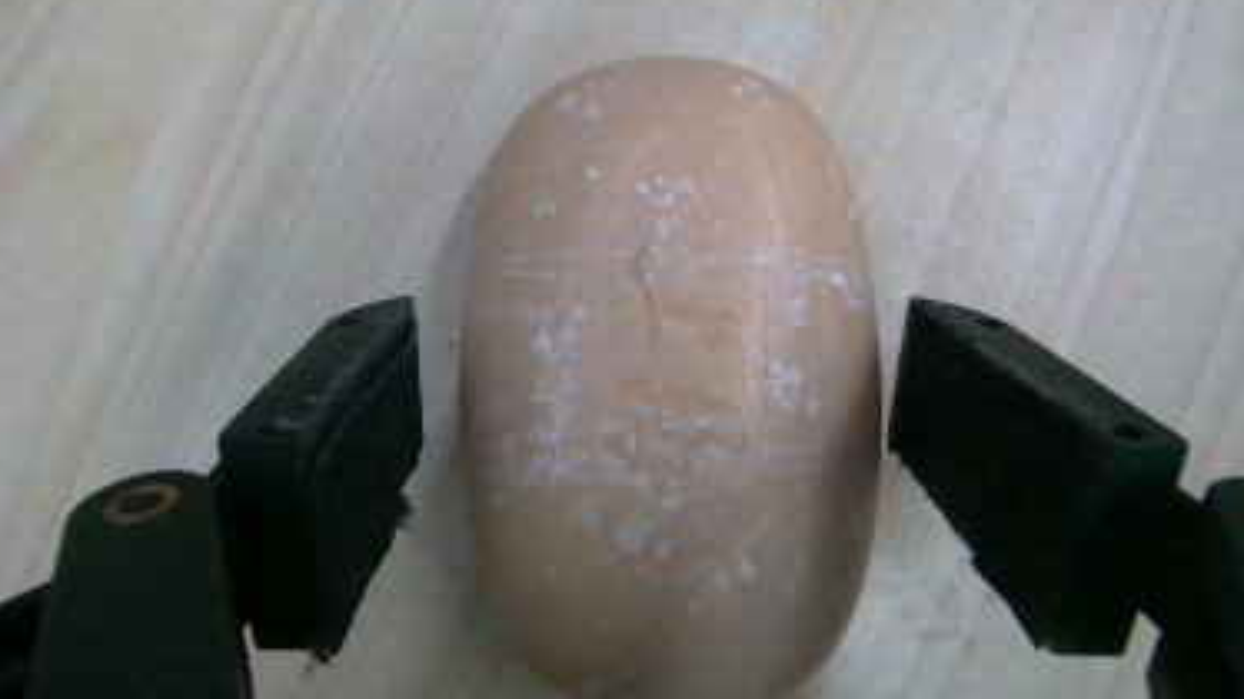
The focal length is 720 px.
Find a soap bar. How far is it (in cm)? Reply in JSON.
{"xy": [670, 367], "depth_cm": 7.8}
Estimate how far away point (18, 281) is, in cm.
12.4
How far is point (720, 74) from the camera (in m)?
0.091
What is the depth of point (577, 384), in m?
0.079
